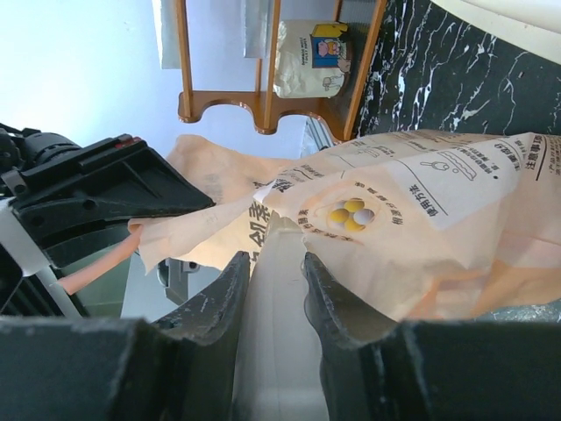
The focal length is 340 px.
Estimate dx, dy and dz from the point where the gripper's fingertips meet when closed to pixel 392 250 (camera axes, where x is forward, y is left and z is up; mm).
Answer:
(10, -52, 3)

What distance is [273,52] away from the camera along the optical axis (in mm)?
526

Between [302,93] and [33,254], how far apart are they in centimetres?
46.3

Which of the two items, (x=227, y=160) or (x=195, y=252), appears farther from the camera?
(x=227, y=160)

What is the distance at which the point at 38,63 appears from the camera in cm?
68.5

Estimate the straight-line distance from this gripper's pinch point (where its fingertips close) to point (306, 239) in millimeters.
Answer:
17

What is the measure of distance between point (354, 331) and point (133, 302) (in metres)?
2.714

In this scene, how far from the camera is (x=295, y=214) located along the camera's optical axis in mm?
170

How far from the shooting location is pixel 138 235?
22.9 centimetres

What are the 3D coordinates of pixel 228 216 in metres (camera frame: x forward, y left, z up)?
(0.204, 0.033, -0.001)

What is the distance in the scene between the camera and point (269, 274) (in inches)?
5.18

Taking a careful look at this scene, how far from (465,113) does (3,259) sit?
41.8 cm

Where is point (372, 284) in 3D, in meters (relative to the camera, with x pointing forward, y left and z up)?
(0.153, -0.039, -0.031)

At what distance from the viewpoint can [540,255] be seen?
181mm

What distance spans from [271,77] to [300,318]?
1.666 ft

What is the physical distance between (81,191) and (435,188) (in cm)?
23.1

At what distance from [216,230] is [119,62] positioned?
2.196ft

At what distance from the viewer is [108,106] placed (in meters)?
0.773

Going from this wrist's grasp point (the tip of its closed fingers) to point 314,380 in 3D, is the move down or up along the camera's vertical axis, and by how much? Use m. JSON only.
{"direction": "down", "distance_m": 0.026}

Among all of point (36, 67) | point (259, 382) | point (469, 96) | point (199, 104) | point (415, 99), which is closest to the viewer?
point (259, 382)

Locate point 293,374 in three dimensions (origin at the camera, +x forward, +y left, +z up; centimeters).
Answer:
(9.5, -0.3, -4.4)

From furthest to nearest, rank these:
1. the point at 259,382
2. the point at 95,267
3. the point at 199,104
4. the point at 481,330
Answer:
the point at 199,104 → the point at 95,267 → the point at 259,382 → the point at 481,330

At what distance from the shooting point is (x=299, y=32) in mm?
535

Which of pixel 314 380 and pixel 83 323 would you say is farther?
pixel 314 380

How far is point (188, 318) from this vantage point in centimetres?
7.7

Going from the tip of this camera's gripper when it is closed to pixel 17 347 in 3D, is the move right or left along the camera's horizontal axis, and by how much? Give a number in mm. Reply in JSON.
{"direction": "left", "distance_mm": 24}

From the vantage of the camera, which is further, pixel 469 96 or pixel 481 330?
pixel 469 96
